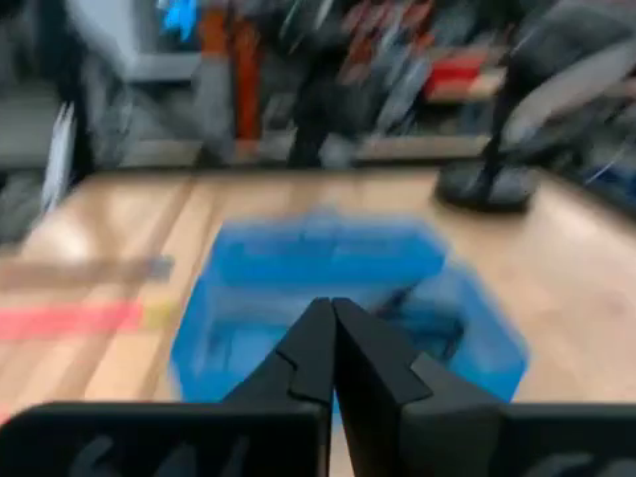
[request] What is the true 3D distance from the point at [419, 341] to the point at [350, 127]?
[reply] That's roughly 25.3 cm.
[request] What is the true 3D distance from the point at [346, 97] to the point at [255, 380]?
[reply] That's roughly 46.2 cm.
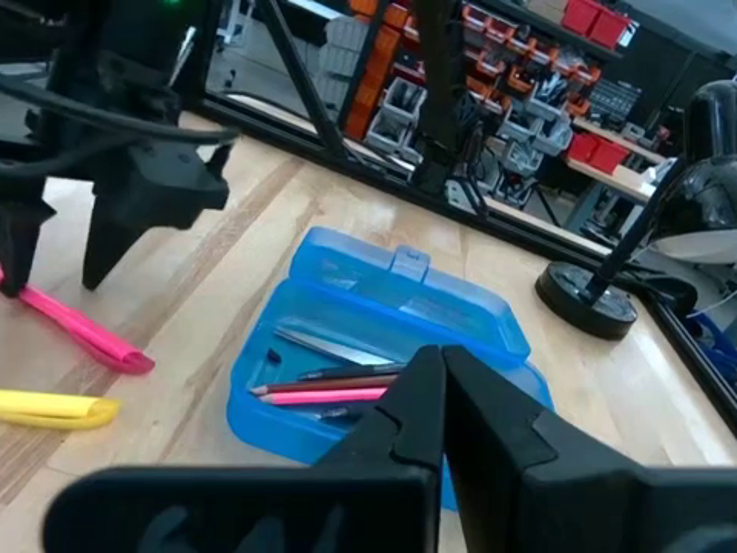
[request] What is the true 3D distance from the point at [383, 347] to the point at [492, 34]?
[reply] That's roughly 199.3 cm.
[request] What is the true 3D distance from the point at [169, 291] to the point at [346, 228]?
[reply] That's roughly 23.6 cm.
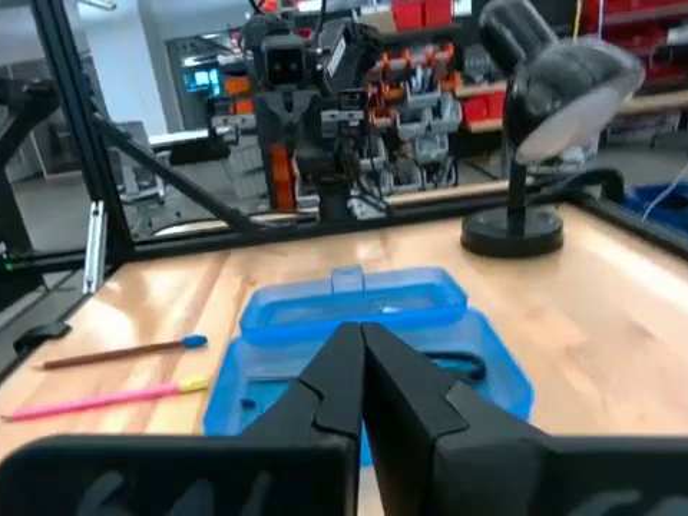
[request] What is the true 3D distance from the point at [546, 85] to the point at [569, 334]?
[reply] That's roughly 22.3 cm.
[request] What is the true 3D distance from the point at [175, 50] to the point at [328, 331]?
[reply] That's roughly 460.4 cm.
